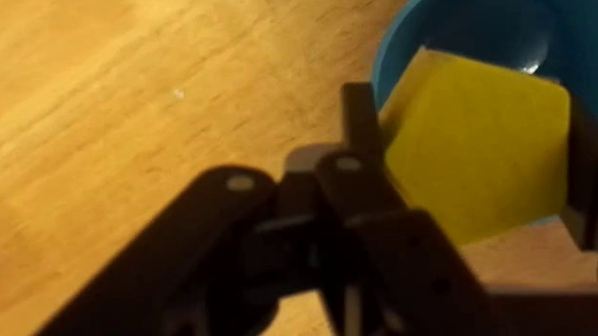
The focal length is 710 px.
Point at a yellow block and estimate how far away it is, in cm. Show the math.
Pixel: (475, 116)
Endpoints: (383, 131), (565, 176)
Apparent span = √((565 − 383)² + (176 − 131)²) = 187 px
True span ≈ 4.0 cm
Depth = focal length × true span ÷ apparent span = 710 × 4.0 ÷ 187 = 15.2 cm
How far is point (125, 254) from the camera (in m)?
0.10
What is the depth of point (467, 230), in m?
0.14
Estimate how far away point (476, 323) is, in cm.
7.8
